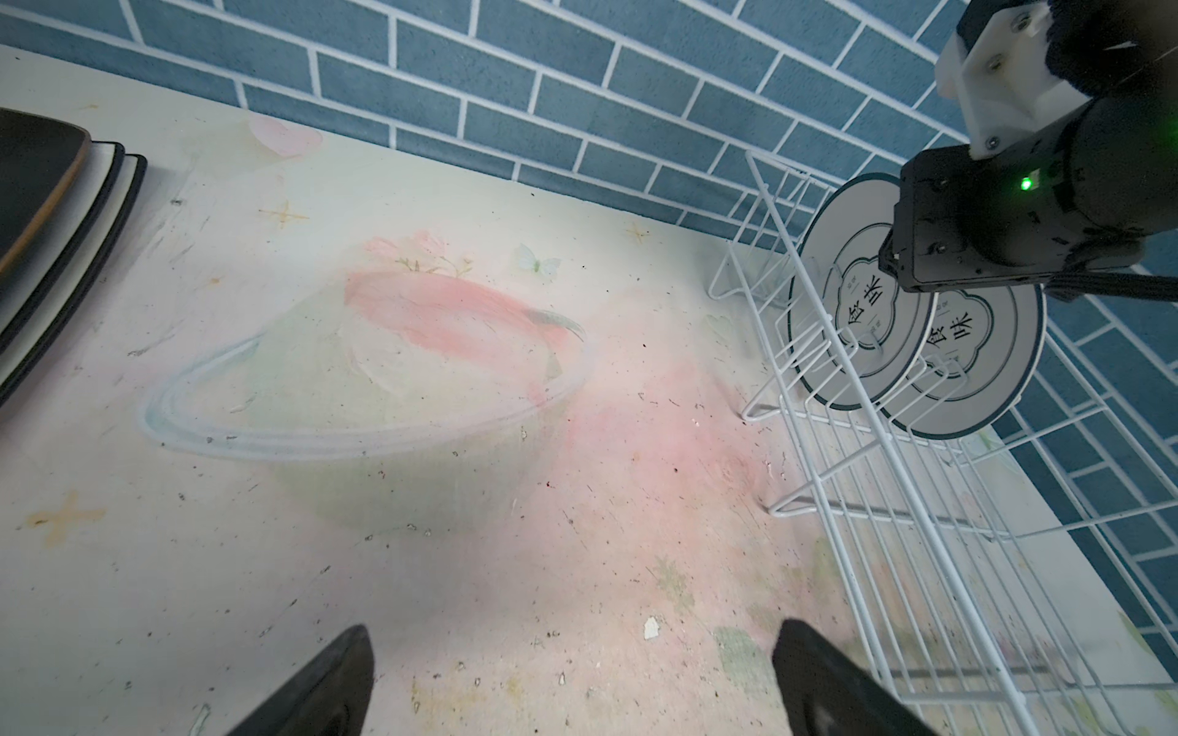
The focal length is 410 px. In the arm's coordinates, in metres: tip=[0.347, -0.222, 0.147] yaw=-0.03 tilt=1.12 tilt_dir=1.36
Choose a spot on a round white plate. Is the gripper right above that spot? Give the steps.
Round white plate: at (881, 313)
Going straight down, the gripper lands at: (464, 685)
Offset right in the picture ≈ 0.282 m
Offset up in the picture ≈ 0.236 m
Picture right, in the arm's axes = (cos(yaw), sin(yaw)) = (cos(-0.03), sin(-0.03)) = (1.000, -0.030)
Picture up, in the arm's axes = (-sin(yaw), cos(yaw)) = (0.030, 1.000)
Move = offset right × picture right + offset up × picture up = 0.282 × (1.000, -0.030) + 0.236 × (0.030, 1.000) = (0.289, 0.228) m
Goal = tip + move = (0.347, -0.222) + (0.289, 0.228) = (0.636, 0.006) m
Distance to move = √(0.289² + 0.228²) = 0.368 m
Lined up (within 0.02 m)? 0.368 ≥ 0.02, so no
